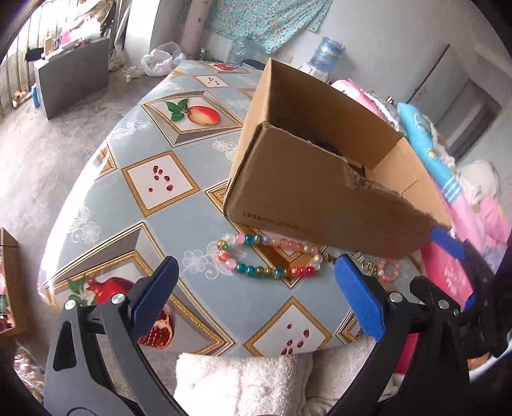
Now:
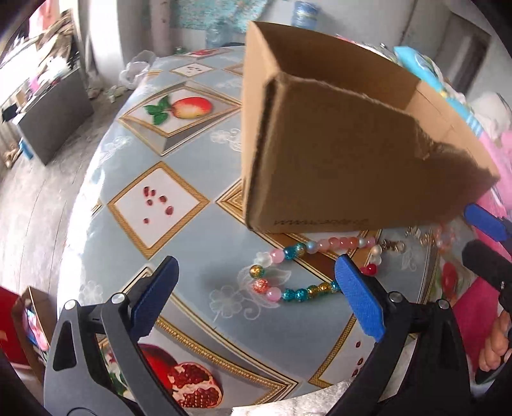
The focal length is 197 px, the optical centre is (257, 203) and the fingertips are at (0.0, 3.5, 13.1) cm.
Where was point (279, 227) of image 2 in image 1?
[245, 218]
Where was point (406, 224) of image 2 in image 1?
[350, 248]
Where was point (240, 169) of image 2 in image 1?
[229, 174]
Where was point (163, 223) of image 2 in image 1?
[163, 195]
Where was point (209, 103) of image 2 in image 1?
[218, 116]
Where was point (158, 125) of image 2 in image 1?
[175, 122]
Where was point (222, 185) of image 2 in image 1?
[212, 181]
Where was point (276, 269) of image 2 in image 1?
[236, 248]
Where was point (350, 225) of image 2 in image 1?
[300, 232]
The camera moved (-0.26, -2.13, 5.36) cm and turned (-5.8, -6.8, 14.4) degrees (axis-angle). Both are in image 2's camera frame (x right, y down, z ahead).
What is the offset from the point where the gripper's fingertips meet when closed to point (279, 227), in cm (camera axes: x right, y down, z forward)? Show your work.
Match in image 1: (245, 218)
Lens distortion: small
Without the rotation = (245, 218) rotated by (5.8, 6.8, -14.4) degrees = (270, 198)
Parallax in y = 198 - 227 = -29 px
Pixels from centre = 198 - 203 = -5 px
Depth = (focal length · move down - pixels from centre · move ahead) / parallax = (197 · (-2.13) - (-5) · 5.36) / (-29) = (-419.61 - (-26.8)) / (-29) = -392.81 / (-29) = 13.5 cm
Right of the camera = (x - centre x) · depth / focal length = (279 - 257) · 13.5 / 197 = 1.5 cm
Down from the camera = (y - centre y) · depth / focal length = (227 - 203) · 13.5 / 197 = 1.6 cm
Offset = (right, down, depth) - fingertips = (1.5, 1.6, 13.5) - (0.0, 3.5, 13.1) = (1.5, -1.9, 0.4) cm
Between the fingers? maybe
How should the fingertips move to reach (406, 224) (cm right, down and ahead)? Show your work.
Match in image 1: (350, 248)
Lens distortion: too large to triangulate
Estimated depth ≈ 15.9 cm
Right of the camera ≈ 15.4 cm
Down from the camera ≈ 2.2 cm
Offset = (right, down, depth) - fingertips = (15.4, 2.2, 15.9) - (0.0, 3.5, 13.1) = (15.4, -1.3, 2.8) cm
Between the fingers? no
